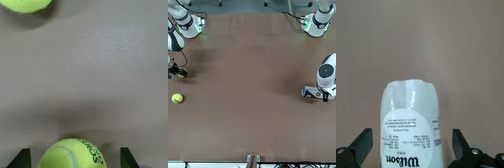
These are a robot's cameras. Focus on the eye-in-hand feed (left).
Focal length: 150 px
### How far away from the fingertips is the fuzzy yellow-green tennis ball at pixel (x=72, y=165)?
1.3 in

